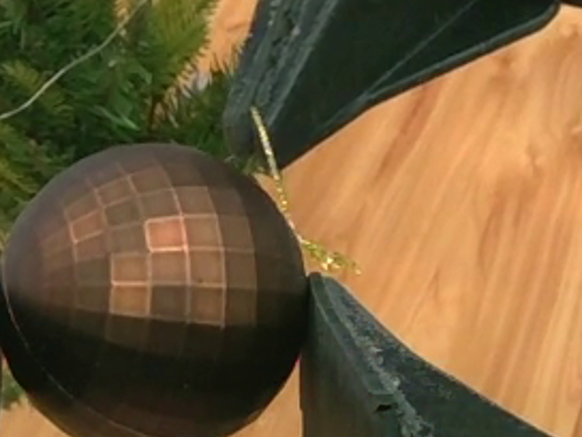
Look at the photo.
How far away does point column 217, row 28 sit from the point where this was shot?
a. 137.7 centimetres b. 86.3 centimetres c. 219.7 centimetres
b.
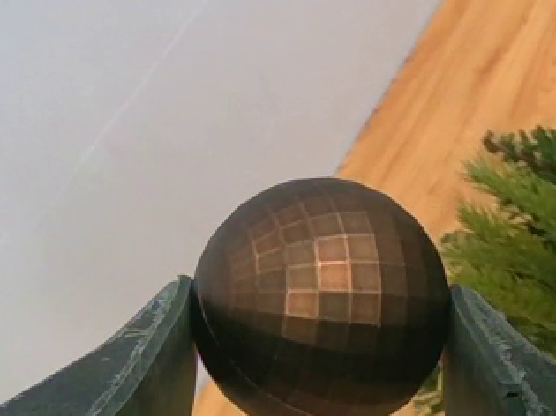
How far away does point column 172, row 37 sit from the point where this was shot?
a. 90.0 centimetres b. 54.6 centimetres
b.
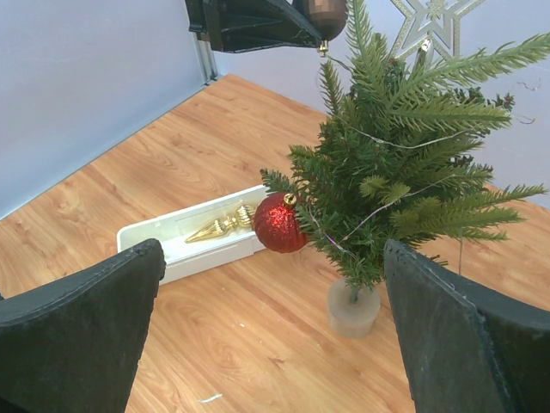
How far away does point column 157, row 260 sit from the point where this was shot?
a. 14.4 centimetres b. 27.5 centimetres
a.
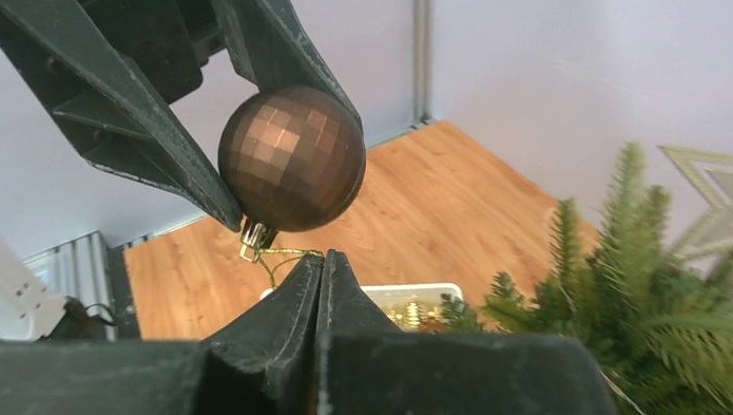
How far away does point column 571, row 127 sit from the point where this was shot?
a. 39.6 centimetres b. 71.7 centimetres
b.
